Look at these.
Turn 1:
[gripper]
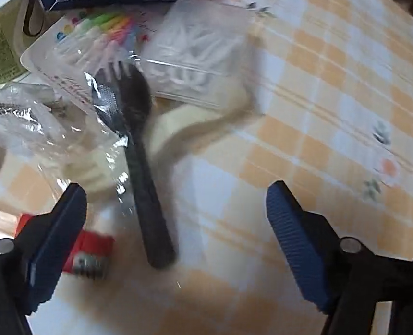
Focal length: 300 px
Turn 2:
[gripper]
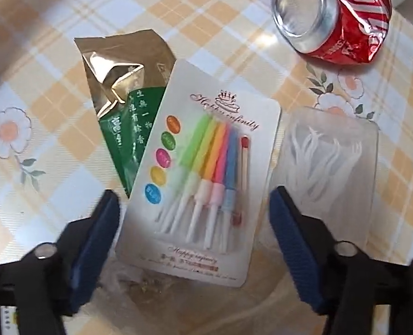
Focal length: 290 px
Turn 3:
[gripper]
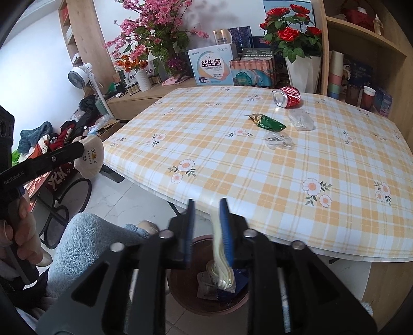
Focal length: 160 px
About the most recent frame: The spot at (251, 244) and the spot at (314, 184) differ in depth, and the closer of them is the spot at (251, 244).
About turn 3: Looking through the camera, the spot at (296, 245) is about 63 mm away.
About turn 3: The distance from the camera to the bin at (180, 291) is 375 mm.
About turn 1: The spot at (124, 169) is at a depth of 140 mm.
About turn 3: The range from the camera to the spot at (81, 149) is 138 mm.
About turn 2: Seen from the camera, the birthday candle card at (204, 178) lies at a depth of 140 mm.
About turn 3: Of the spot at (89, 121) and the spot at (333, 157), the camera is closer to the spot at (333, 157).
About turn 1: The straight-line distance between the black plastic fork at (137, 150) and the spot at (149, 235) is 41 mm.
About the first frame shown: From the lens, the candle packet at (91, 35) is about 143 mm away.
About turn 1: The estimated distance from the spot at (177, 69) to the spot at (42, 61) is 76 mm.
